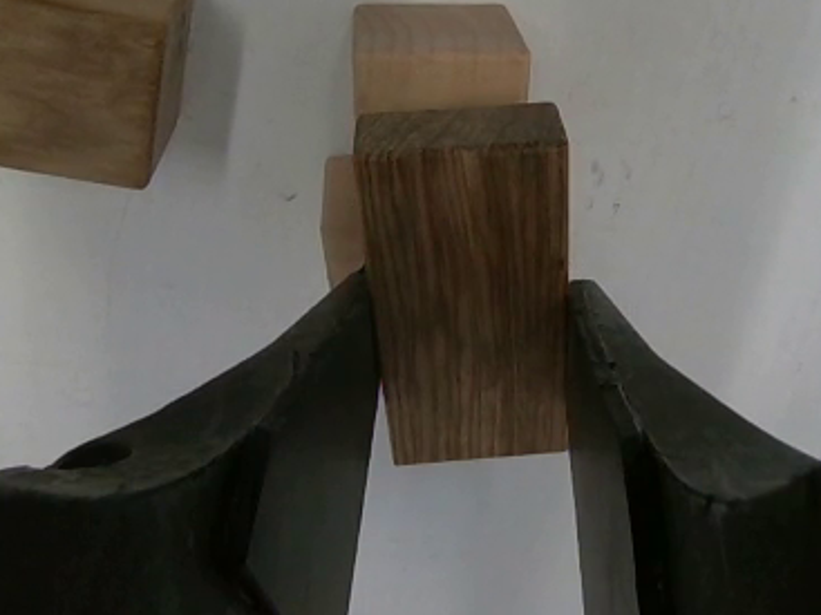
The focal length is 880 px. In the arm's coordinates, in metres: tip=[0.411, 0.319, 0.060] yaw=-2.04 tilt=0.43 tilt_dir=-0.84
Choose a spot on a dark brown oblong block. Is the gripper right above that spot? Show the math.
Dark brown oblong block: pixel (466, 269)
Spot straight below the gripper: (474, 294)
Offset right in the image ≈ -0.002 m
Offset up in the image ≈ 0.011 m
Image right, in the arm's axes = (cos(yaw), sin(yaw)) = (cos(-2.04), sin(-2.04)) = (-0.452, -0.892)
Image up, in the arm's axes = (-sin(yaw), cos(yaw)) = (0.892, -0.452)
Move = offset right × image right + offset up × image up = -0.002 × (-0.452, -0.892) + 0.011 × (0.892, -0.452) = (0.011, -0.003) m
Goal = tip + move = (0.411, 0.319) + (0.011, -0.003) = (0.422, 0.316) m
Distance to move = √(0.011² + (-0.003)²) = 0.011 m
Lined up (within 0.02 m)? 0.011 < 0.02, so yes
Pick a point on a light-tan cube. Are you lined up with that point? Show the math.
Light-tan cube: pixel (439, 57)
Spot straight below the gripper: (474, 294)
Offset right in the image ≈ -0.003 m
Offset up in the image ≈ 0.037 m
Image right, in the arm's axes = (cos(yaw), sin(yaw)) = (cos(-2.04), sin(-2.04)) = (-0.452, -0.892)
Image up, in the arm's axes = (-sin(yaw), cos(yaw)) = (0.892, -0.452)
Move = offset right × image right + offset up × image up = -0.003 × (-0.452, -0.892) + 0.037 × (0.892, -0.452) = (0.034, -0.014) m
Goal = tip + move = (0.411, 0.319) + (0.034, -0.014) = (0.445, 0.305) m
Distance to move = √(0.034² + (-0.014)²) = 0.037 m
Lined up (within 0.02 m)? 0.037 ≥ 0.02, so no
